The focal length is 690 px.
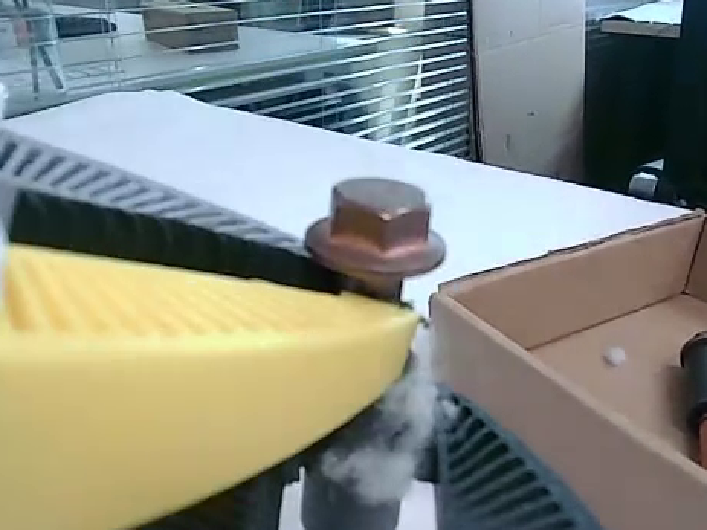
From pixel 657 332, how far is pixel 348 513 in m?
0.219

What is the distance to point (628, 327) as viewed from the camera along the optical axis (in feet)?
0.994

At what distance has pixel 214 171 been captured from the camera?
54.7 centimetres

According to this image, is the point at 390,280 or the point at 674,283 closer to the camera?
the point at 390,280

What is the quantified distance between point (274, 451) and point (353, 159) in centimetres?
48.9

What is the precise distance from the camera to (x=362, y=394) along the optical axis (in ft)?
0.353

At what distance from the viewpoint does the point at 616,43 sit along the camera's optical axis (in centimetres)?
162.5

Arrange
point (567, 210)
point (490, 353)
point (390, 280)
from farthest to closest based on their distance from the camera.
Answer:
1. point (567, 210)
2. point (490, 353)
3. point (390, 280)

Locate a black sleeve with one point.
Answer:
[347,498]

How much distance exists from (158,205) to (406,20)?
1.272 m

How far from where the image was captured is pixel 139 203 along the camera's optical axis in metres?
0.107

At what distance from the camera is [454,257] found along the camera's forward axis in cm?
39.0

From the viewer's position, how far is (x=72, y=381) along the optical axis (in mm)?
66

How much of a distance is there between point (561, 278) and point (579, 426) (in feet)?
0.313

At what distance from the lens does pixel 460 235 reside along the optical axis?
0.417 m

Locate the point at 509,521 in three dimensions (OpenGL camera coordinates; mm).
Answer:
(22, -36, -95)

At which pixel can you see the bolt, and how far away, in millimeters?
(376,229), 115 millimeters

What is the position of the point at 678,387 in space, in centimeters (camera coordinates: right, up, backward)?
(12.8, -4.8, -26.4)
